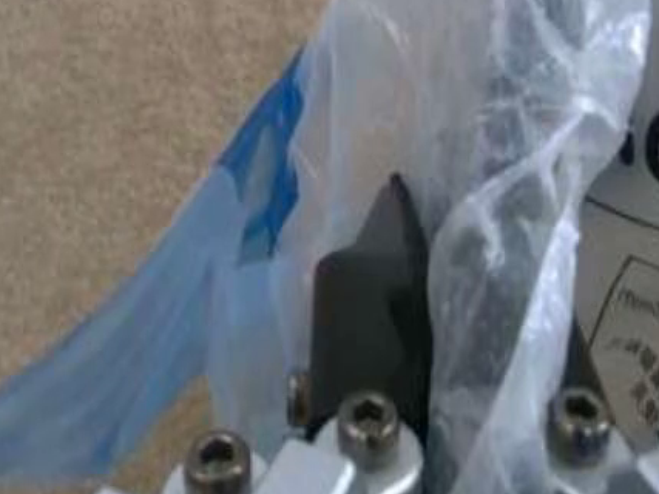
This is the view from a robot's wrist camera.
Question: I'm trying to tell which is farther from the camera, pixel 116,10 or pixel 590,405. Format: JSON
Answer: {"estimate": "pixel 116,10"}

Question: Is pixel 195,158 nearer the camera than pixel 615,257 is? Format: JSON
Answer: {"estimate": false}

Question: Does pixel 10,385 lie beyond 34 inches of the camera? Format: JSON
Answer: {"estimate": false}

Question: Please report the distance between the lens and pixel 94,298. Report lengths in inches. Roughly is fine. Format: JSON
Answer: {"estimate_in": 15}

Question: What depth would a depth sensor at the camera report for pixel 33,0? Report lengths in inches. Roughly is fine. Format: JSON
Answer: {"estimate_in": 17}

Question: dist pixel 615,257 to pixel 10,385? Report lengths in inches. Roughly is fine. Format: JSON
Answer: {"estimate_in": 11}

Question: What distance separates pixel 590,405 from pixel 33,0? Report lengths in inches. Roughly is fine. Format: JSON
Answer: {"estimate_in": 16}

